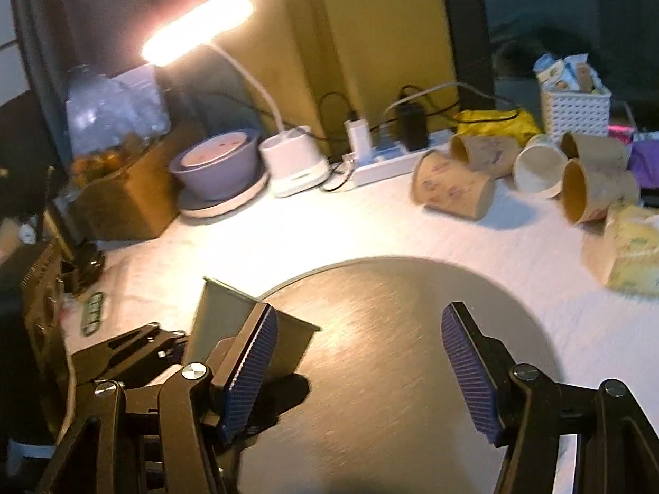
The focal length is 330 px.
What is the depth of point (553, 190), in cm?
35.8
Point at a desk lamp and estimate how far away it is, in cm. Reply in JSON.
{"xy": [294, 161], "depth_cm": 52.3}
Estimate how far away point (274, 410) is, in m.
0.132
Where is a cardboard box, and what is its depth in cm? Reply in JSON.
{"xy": [130, 204], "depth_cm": 43.0}
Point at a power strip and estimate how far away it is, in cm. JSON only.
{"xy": [397, 161], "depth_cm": 47.6}
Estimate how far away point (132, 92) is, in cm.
46.5
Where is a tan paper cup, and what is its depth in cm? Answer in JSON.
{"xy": [444, 185], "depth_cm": 35.3}
